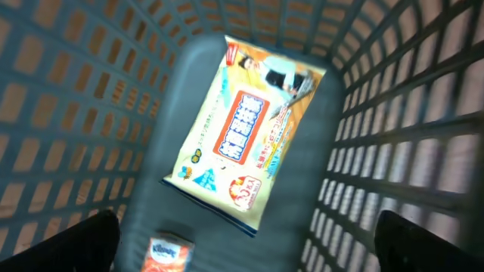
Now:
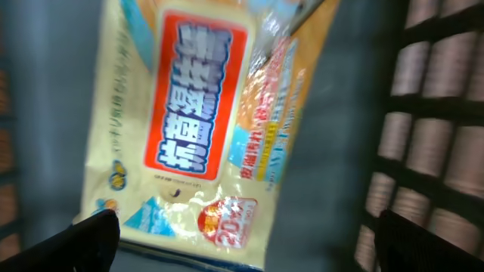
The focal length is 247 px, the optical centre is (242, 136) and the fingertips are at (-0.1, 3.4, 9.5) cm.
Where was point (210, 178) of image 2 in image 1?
[241, 163]
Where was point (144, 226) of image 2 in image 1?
[202, 183]
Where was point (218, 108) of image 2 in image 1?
[251, 131]
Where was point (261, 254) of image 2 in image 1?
[258, 219]
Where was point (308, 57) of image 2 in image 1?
[295, 117]
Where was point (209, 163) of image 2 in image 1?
[242, 156]
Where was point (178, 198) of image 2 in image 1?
[224, 170]
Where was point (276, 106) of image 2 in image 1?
[277, 136]
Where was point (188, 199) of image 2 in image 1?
[228, 172]
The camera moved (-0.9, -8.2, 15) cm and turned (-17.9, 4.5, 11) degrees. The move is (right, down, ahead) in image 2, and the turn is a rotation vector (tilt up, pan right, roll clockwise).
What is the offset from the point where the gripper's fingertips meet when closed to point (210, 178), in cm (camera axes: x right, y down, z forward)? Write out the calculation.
Match in image 1: (241, 163)
Lens distortion: small
With the camera's turn undone = (241, 163) rotated by (17.9, -4.5, -11) degrees = (219, 87)
Parallax in y = 87 − 178 = -91 px
Pixels from centre = 87 − 136 = -49 px
Depth = (focal length × move down − pixels from centre × move ahead) ÷ parallax = (247 × (-8.2) − (-49) × 15) ÷ (-91) = (-2025.4 − (-735)) ÷ (-91) = -1290.4 ÷ (-91) = 14.2 cm
Right of the camera = (x − centre x) × depth ÷ focal length = (210 − 242) × 14.2 ÷ 247 = -1.8 cm
Down from the camera = (y − centre y) × depth ÷ focal length = (178 − 136) × 14.2 ÷ 247 = 2.4 cm
Offset = (right, down, depth) − fingertips = (-1.8, 2.4, 14.2) − (-0.1, 3.4, 9.5) = (-1.7, -1.0, 4.7) cm
Would closing now pinch that exact spot? no
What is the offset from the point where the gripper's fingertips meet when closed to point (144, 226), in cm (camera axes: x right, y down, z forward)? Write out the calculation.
Match in image 1: (202, 183)
Lens distortion: small
With the camera's turn undone = (202, 183) rotated by (17.9, -4.5, -11) degrees = (185, 114)
Parallax in y = 114 − 226 = -112 px
Pixels from centre = 114 − 136 = -22 px
Depth = (focal length × move down − pixels from centre × move ahead) ÷ parallax = (247 × (-8.2) − (-22) × 15) ÷ (-112) = (-2025.4 − (-330)) ÷ (-112) = -1695.4 ÷ (-112) = 15.1 cm
Right of the camera = (x − centre x) × depth ÷ focal length = (144 − 242) × 15.1 ÷ 247 = -6.0 cm
Down from the camera = (y − centre y) × depth ÷ focal length = (226 − 136) × 15.1 ÷ 247 = 5.5 cm
Offset = (right, down, depth) − fingertips = (-6.0, 5.5, 15.1) − (-0.1, 3.4, 9.5) = (-5.9, 2.1, 5.6) cm
Would closing now pinch that exact spot? no
